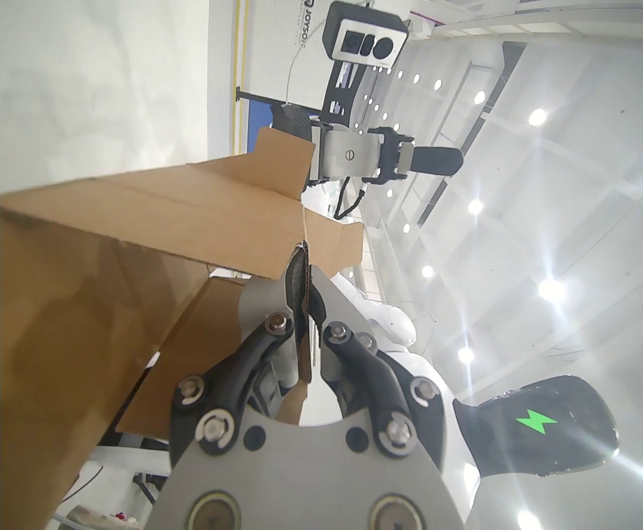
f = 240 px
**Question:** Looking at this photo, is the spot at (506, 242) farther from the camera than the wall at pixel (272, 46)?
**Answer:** yep

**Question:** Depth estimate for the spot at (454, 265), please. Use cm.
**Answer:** It's about 493.9cm away.

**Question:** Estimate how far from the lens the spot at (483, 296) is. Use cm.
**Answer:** That's 439.9cm.

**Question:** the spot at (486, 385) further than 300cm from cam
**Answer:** yep

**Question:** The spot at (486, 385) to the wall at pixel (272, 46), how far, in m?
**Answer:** Just about 5.816m.

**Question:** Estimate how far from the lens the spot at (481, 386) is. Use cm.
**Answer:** Roughly 417.2cm.

